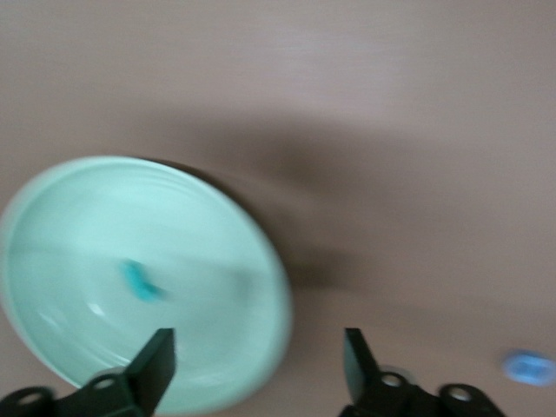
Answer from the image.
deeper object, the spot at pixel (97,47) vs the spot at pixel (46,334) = The spot at pixel (46,334)
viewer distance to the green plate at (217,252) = 9 inches
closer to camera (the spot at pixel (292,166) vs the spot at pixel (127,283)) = The spot at pixel (292,166)
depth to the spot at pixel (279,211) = 9 inches
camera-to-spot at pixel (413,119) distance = 8 inches
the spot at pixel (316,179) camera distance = 8 inches
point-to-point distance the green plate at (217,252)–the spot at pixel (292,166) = 3 inches
